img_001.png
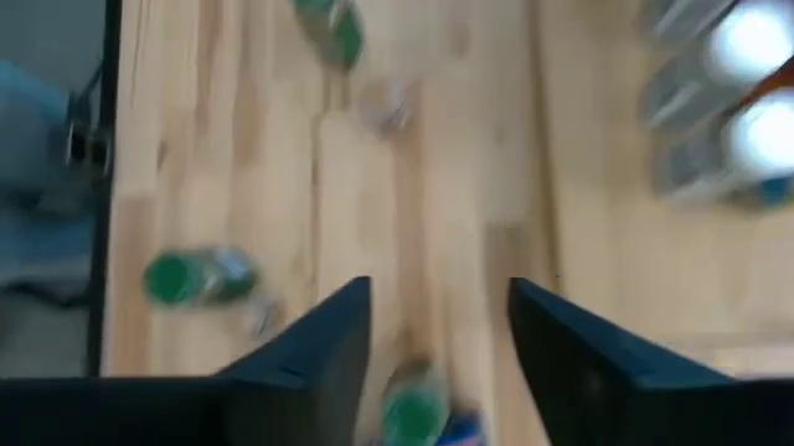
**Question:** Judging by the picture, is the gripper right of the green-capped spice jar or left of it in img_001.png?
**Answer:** right

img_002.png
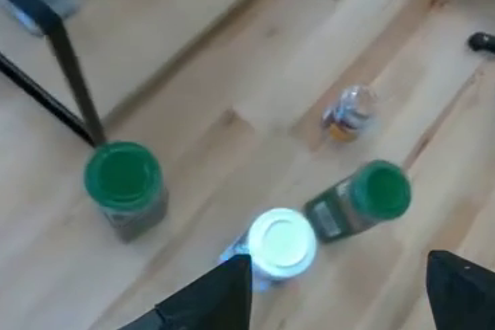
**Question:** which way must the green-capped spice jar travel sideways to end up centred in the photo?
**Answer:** left

